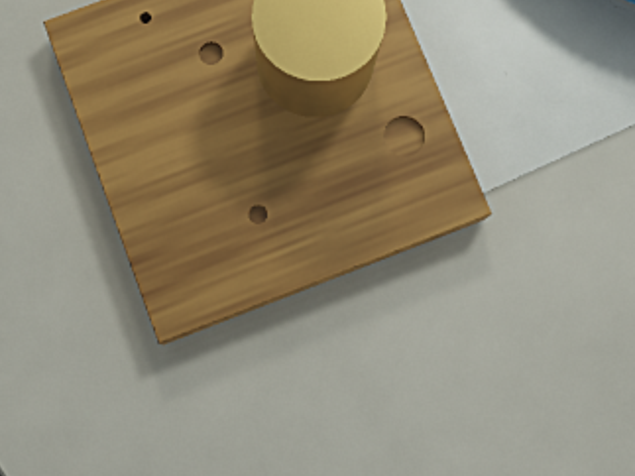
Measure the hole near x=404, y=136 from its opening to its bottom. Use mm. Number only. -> 3
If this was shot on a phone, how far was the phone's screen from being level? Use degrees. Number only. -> 7
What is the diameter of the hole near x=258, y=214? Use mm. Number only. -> 8
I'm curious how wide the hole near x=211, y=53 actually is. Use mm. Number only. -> 10
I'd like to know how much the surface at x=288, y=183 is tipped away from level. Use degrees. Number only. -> 0
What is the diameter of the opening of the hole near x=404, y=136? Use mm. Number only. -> 17
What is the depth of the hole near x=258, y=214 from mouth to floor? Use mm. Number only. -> 4
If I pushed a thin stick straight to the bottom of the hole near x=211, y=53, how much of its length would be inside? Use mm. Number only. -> 4
